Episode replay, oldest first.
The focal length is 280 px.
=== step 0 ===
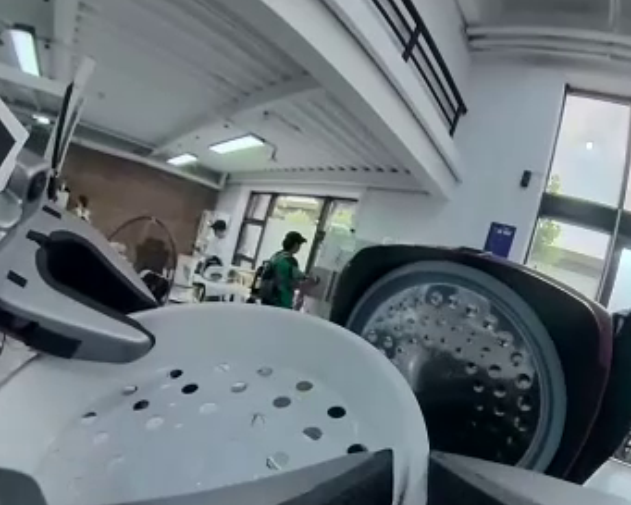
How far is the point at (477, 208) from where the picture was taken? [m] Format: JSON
{"estimate_m": 2.90}
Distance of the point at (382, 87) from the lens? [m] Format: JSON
{"estimate_m": 2.05}
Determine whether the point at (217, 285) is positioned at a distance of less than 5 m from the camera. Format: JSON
{"estimate": true}
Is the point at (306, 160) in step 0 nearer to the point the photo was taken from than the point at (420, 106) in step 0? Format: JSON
{"estimate": false}
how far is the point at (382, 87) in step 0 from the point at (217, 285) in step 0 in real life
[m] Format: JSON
{"estimate_m": 3.32}
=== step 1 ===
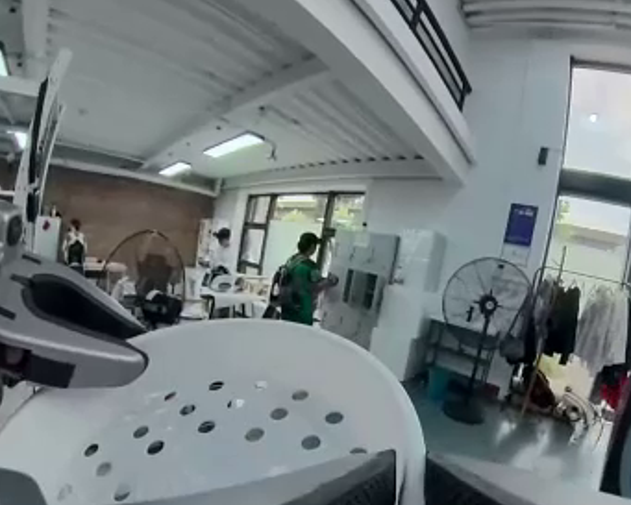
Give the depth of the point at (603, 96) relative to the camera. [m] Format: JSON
{"estimate_m": 2.08}
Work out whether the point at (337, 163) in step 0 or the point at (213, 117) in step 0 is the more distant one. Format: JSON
{"estimate": "point at (337, 163) in step 0"}
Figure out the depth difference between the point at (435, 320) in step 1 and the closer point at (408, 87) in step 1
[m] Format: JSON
{"estimate_m": 0.72}
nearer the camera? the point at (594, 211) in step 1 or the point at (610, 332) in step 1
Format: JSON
{"estimate": "point at (610, 332) in step 1"}
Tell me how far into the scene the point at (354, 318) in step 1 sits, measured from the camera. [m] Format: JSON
{"estimate_m": 3.19}
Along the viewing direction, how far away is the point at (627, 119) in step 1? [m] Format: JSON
{"estimate_m": 1.86}
